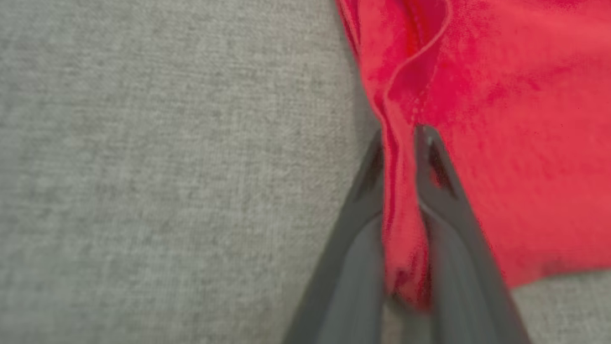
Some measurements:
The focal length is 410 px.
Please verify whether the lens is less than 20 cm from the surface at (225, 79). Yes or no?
yes
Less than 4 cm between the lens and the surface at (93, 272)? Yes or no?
no
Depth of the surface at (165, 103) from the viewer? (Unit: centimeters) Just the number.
10
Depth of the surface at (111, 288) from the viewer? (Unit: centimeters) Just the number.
9
